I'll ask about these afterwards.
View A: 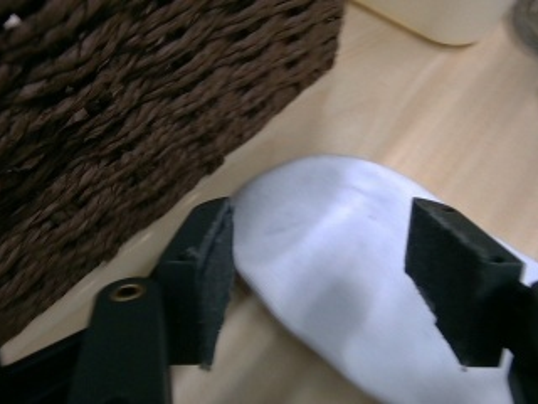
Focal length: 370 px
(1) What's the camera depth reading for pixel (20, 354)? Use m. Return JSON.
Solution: {"answer_m": 0.126}
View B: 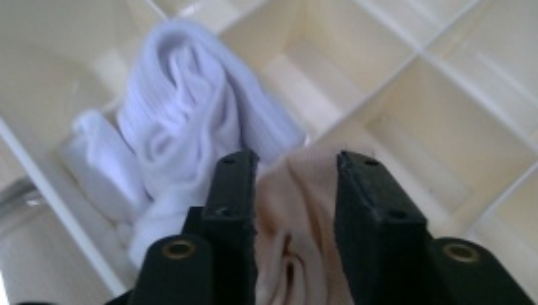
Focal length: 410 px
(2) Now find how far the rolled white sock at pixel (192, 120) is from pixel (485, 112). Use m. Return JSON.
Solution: {"answer_m": 0.106}
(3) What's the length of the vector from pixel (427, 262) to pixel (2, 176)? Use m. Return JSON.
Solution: {"answer_m": 0.191}
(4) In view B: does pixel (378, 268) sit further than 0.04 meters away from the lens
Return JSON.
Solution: {"answer": true}
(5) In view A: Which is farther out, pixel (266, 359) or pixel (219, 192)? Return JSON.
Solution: {"answer": "pixel (219, 192)"}
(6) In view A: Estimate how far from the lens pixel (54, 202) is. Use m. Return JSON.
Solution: {"answer_m": 0.107}
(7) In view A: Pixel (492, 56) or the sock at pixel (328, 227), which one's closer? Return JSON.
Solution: {"answer": "sock at pixel (328, 227)"}
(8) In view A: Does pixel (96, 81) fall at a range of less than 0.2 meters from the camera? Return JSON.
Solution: {"answer": true}
